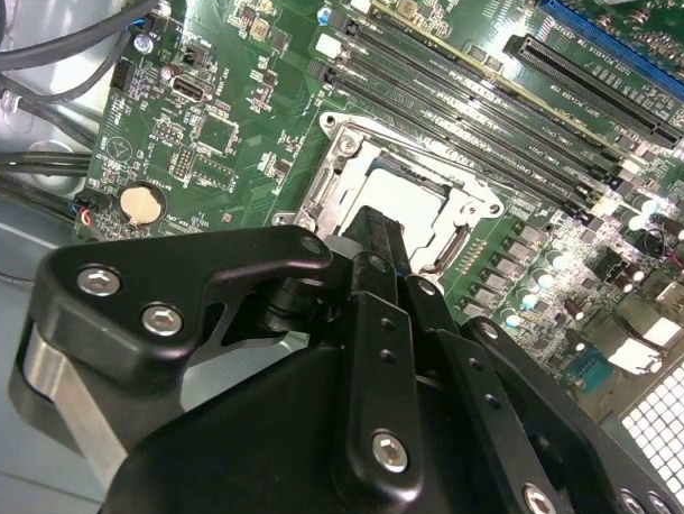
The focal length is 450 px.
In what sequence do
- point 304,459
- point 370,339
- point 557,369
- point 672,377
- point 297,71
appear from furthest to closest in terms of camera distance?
point 557,369 > point 672,377 > point 297,71 > point 370,339 > point 304,459

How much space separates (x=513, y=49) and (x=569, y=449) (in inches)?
6.70

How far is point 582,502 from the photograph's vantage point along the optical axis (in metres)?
0.08

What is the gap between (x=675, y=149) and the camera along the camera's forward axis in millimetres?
216

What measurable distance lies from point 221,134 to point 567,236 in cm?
18.7

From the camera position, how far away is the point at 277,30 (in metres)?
0.20

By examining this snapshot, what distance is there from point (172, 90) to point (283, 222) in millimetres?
82

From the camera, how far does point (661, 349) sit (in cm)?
23.4

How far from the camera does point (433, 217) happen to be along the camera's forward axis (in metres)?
0.22

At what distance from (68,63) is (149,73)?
0.05m

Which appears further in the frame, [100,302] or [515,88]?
[515,88]

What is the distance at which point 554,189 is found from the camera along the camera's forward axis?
0.22 m

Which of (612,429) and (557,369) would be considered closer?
(612,429)

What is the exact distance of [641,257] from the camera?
0.24 m

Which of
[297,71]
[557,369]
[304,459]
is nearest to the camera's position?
[304,459]

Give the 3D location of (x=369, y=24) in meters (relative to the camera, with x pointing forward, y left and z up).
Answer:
(0.187, -0.012, 0.099)

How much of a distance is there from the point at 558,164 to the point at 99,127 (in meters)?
0.23

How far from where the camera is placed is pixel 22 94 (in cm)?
22.0

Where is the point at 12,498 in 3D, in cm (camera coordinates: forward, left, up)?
(12.8, 9.5, -7.0)

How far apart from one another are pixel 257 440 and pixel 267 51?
181mm

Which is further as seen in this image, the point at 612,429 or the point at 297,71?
the point at 612,429

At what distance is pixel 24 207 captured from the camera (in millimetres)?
246

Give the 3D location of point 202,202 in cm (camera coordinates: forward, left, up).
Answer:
(23.0, 7.2, 2.8)
